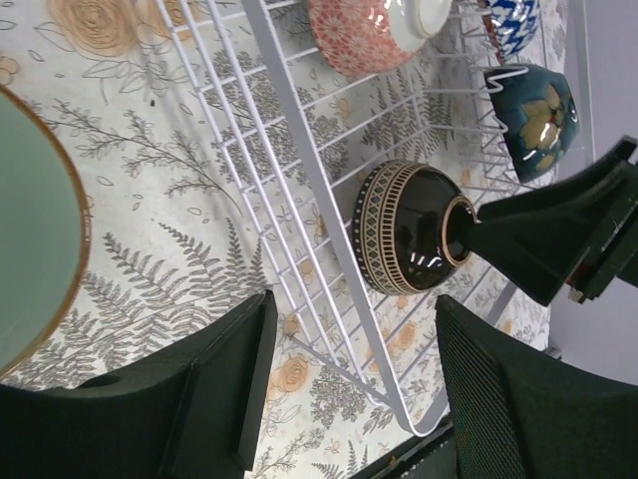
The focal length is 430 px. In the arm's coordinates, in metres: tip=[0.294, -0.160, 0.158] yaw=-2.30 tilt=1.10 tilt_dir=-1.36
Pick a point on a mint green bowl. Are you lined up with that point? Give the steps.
Mint green bowl: at (29, 279)
Going straight down, the gripper lands at: (163, 265)
Error right in the image: about -0.073 m
Error up in the image: about 0.006 m (measured parallel to the ground, though from here the point appears below the landing spot)
Image right, in the arm's axes = (cos(yaw), sin(yaw)) = (cos(-2.30), sin(-2.30)) = (-0.666, -0.746)
Image up, in the arm's axes = (-sin(yaw), cos(yaw)) = (0.746, -0.666)
Move = error right * image right + error up * image up = -0.073 * (-0.666, -0.746) + 0.006 * (0.746, -0.666) = (0.053, 0.050) m
New position = tip + move = (0.294, -0.160) + (0.053, 0.050) = (0.347, -0.110) m
Length of the move = sqrt(0.053^2 + 0.050^2) = 0.073 m
Lined up (within 0.02 m)? 0.073 >= 0.02, so no
